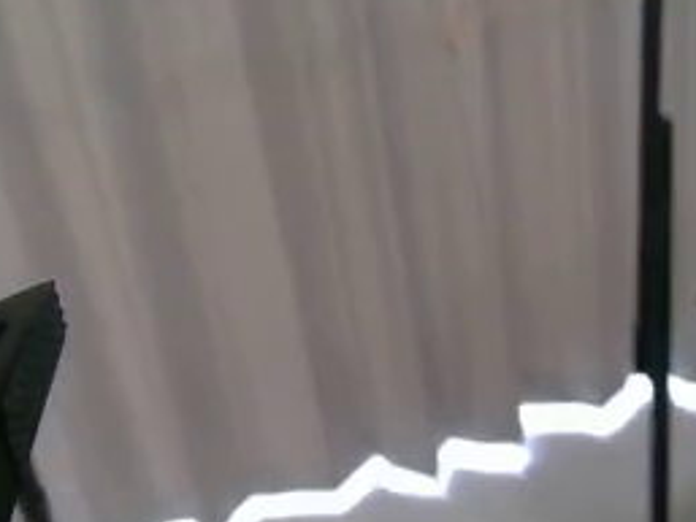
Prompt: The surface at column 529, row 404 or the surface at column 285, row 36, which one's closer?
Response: The surface at column 285, row 36.

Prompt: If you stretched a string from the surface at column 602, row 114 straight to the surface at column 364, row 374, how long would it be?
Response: 0.67 m.

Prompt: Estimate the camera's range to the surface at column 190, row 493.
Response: 1.66 m.

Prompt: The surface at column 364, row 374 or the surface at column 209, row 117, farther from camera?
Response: The surface at column 364, row 374.

